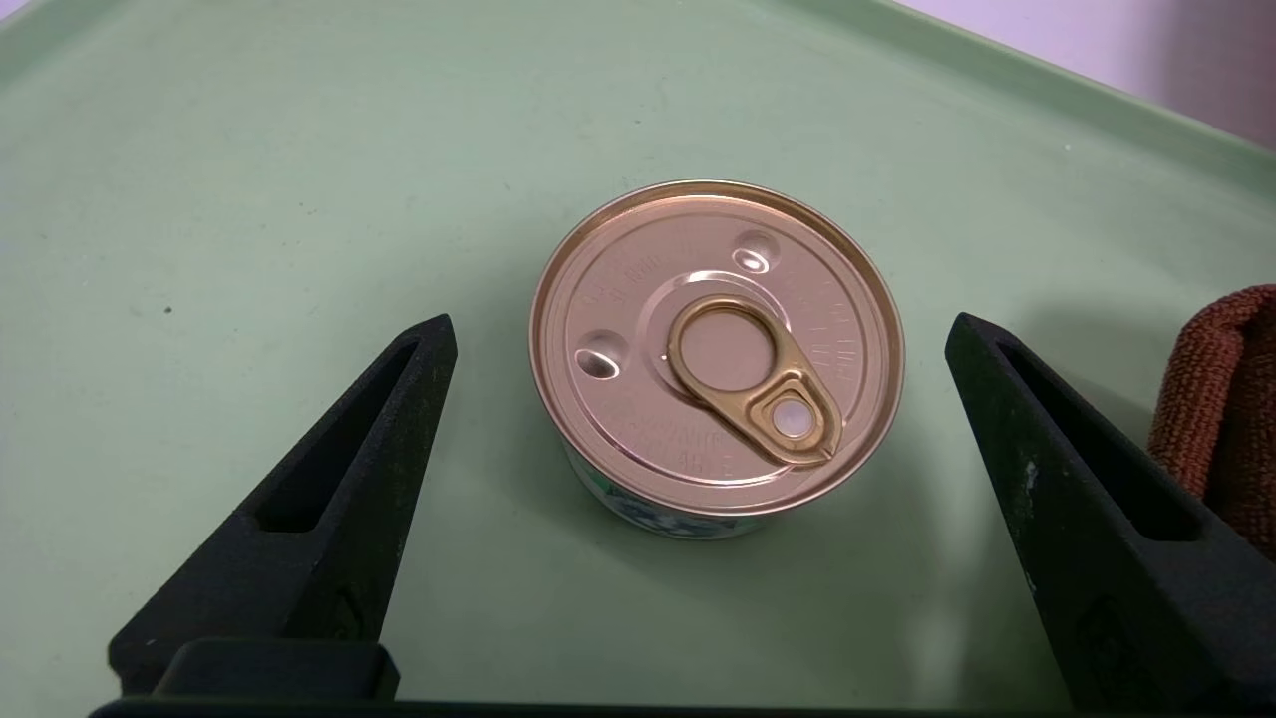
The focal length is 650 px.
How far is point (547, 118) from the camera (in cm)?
18.4
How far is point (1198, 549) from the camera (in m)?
0.070
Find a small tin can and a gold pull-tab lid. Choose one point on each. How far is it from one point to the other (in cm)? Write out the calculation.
Small tin can: pixel (720, 332), depth ≈ 11.8 cm
Gold pull-tab lid: pixel (782, 412), depth ≈ 11.1 cm
Gap in the image plane ≈ 1.7 cm
Depth gap = 11.8 - 11.1 = 0.7 cm
Distance = sqrt(gap in the image plane^2 + depth gap^2) = sqrt(1.7^2 + 0.7^2) = 1.8 cm
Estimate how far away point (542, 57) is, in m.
0.194
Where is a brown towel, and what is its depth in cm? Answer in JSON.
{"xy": [1211, 445], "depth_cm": 10.3}
